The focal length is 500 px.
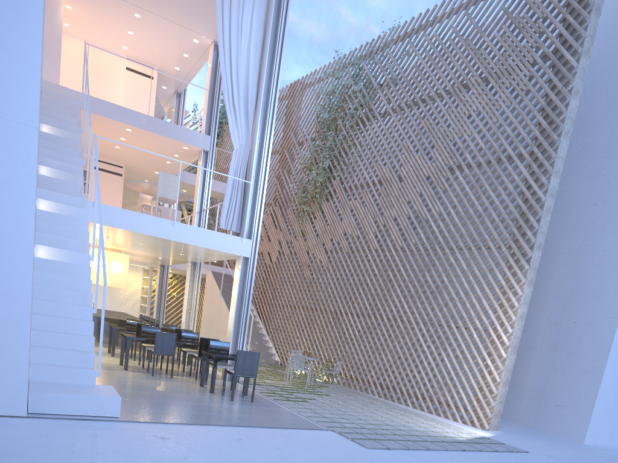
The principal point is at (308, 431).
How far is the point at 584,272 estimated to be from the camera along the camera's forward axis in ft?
16.1

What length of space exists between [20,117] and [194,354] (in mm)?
2738

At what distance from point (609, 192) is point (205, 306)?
19.6ft

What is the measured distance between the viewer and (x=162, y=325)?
6127mm

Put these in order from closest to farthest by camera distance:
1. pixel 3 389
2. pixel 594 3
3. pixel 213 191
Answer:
pixel 3 389, pixel 594 3, pixel 213 191

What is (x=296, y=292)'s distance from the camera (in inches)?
285

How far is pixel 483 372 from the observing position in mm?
4659

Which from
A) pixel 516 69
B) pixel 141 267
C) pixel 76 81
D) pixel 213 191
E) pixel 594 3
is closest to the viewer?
pixel 594 3

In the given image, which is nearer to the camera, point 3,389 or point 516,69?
point 3,389

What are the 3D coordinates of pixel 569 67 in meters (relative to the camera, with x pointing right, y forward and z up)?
(2.15, 4.10, 3.00)

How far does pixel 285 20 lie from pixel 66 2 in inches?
117

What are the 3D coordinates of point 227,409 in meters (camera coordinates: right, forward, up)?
(-0.59, 3.63, 0.16)

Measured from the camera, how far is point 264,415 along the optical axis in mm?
3626

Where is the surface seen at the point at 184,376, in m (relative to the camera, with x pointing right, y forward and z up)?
(-1.22, 4.90, 0.54)

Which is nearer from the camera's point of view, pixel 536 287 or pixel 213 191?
pixel 536 287

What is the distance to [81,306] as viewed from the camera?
3.36 metres

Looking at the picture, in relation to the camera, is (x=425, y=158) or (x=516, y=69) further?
(x=425, y=158)

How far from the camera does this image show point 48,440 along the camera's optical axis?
2300mm

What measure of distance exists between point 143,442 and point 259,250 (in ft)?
20.9

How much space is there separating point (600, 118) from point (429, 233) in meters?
1.88

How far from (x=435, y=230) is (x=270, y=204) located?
148 inches

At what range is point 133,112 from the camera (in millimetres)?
5635

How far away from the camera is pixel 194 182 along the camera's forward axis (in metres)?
8.00
